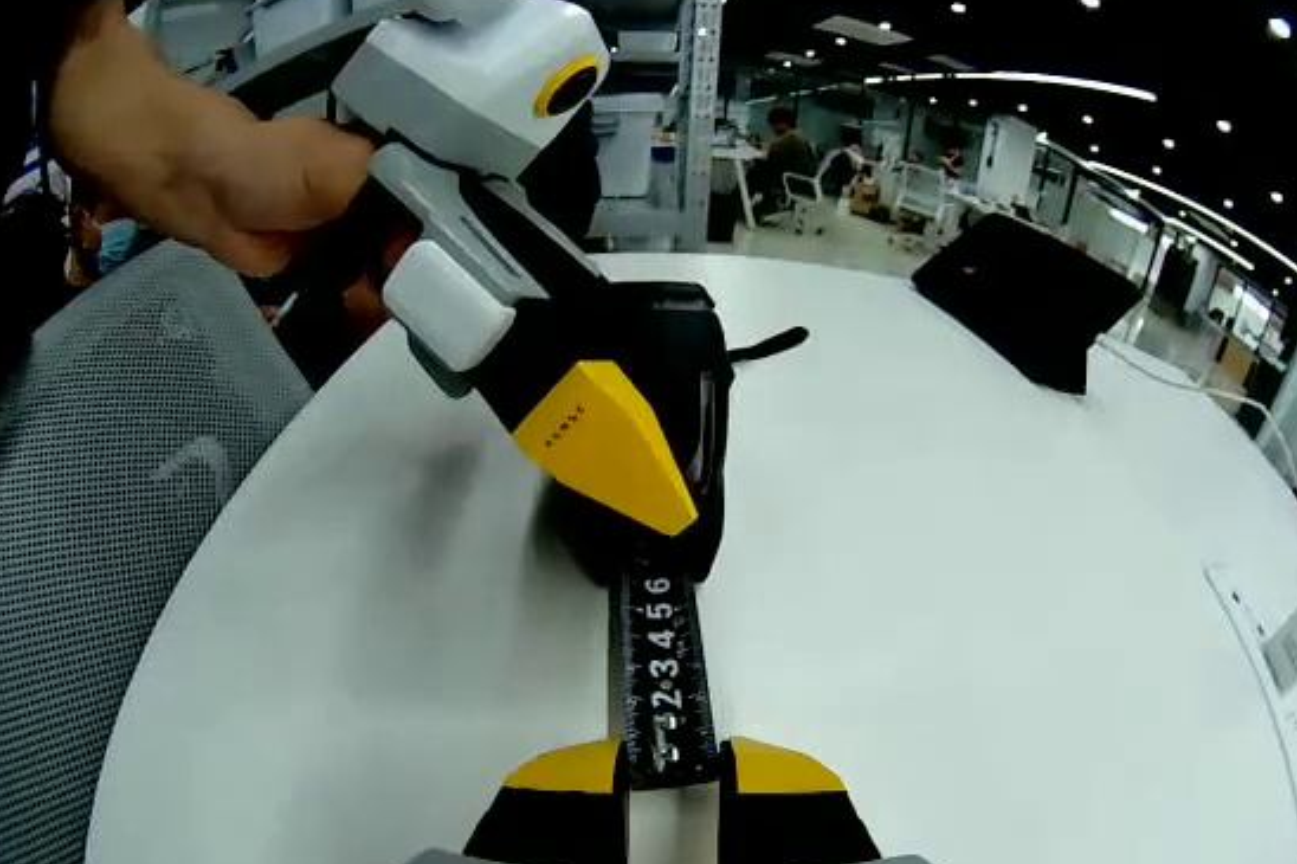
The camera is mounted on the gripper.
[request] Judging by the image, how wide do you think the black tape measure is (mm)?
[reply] 22 millimeters, roughly.
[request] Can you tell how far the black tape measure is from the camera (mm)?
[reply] That's 137 millimeters.
